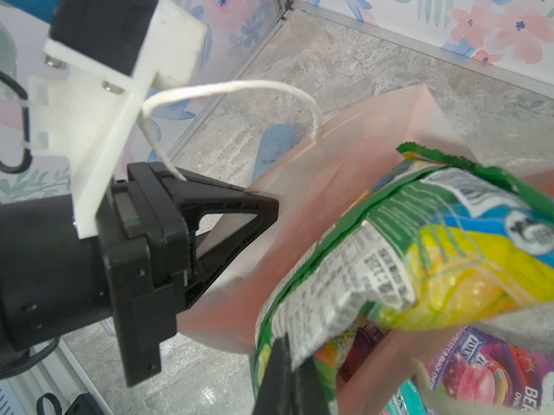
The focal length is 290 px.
1. Who's closer to the camera, point [173, 47] or point [444, 71]?
A: point [444, 71]
B: point [173, 47]
B: point [173, 47]
2. Who's closer to the camera, point [313, 316] or point [230, 409]?
A: point [313, 316]
B: point [230, 409]
A: point [313, 316]
3. Who's closer to the camera, point [375, 224] or point [254, 74]?
A: point [254, 74]
B: point [375, 224]
B: point [375, 224]
4. How far is point [444, 71] located from point [353, 79]?
A: 3.2 cm
B: 5.4 cm
C: 9.1 cm
D: 15.1 cm
D: 15.1 cm
